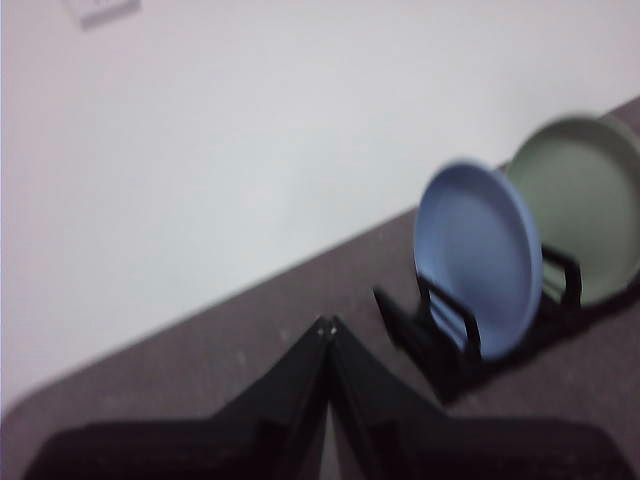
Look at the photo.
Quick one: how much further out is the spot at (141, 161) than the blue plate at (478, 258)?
23.7 centimetres

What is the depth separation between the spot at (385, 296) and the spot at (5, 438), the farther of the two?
14.8 centimetres

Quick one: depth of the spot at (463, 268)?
49.2 centimetres

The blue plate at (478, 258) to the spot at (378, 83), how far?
42.8 centimetres

